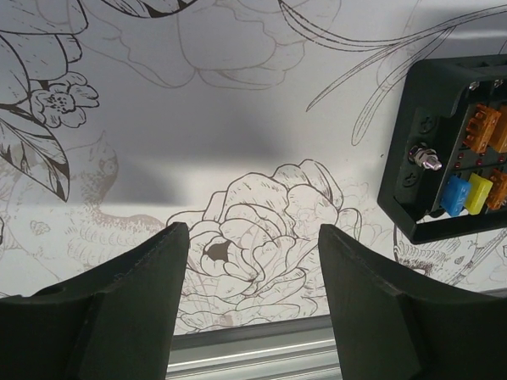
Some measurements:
| the blue fuse fingertip range (centimeters) | 10.3 |
